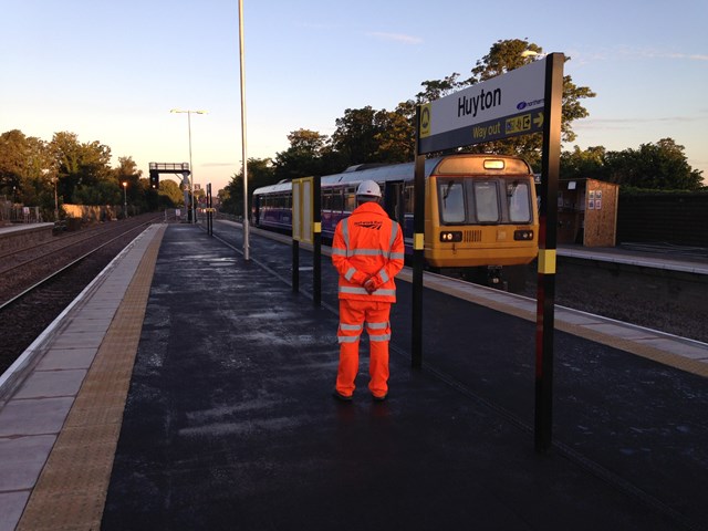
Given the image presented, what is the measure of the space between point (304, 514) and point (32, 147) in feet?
288

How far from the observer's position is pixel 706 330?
42.2 feet

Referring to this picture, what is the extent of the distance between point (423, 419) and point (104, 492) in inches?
88.5

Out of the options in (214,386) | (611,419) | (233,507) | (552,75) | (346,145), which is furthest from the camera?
(346,145)

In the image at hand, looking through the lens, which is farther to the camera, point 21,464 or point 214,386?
point 214,386

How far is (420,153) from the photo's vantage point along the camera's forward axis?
18.7 ft

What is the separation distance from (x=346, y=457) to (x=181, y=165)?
6739 centimetres

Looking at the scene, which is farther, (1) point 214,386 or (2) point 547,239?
(1) point 214,386

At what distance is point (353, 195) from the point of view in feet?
62.2

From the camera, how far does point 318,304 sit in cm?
923

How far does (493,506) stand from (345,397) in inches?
70.9

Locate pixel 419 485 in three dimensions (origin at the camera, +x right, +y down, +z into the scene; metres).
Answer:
(0.39, 1.29, 3.25)

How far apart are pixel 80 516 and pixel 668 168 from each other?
37716 mm

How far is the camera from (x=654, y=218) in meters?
24.2

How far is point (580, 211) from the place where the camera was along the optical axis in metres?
24.5

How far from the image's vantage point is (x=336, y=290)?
1075cm

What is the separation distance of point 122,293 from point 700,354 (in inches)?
360

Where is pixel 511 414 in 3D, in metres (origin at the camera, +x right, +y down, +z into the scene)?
(1.25, 1.18, 4.38)

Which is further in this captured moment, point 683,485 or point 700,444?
point 700,444

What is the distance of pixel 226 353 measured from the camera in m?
6.20

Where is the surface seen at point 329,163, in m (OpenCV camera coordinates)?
(-2.66, -10.94, 59.12)

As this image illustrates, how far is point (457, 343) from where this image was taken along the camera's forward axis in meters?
6.63

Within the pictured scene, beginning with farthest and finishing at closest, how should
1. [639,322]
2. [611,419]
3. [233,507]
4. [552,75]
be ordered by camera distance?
[639,322]
[611,419]
[552,75]
[233,507]
